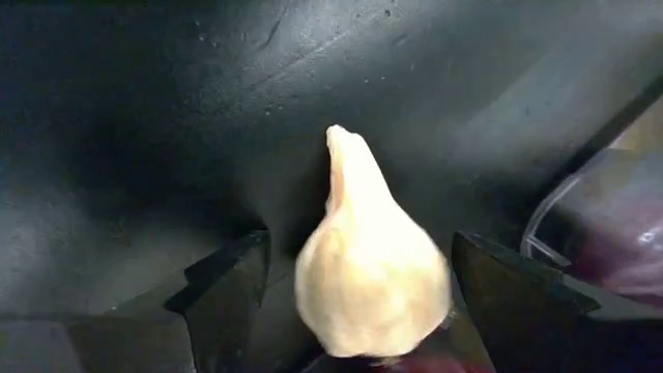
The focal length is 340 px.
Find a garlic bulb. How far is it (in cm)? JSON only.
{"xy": [372, 268], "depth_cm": 9.2}
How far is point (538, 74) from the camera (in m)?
0.115
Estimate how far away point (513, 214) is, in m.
0.142
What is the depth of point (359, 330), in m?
0.094
